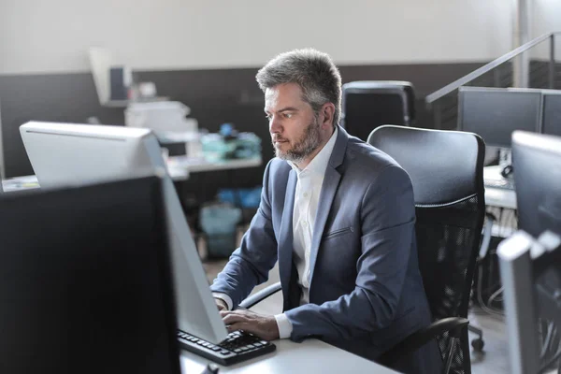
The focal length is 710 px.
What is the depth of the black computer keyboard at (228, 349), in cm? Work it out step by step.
Opposite edges: (179, 346), (276, 347)
Real span ~ 20.2 cm
Span in the image = sqrt((276 - 179)**2 + (347 - 346)**2) = 97 px
Distance from the camera = focal length * real span / span in the image = 710 * 20.2 / 97 = 147.9 cm
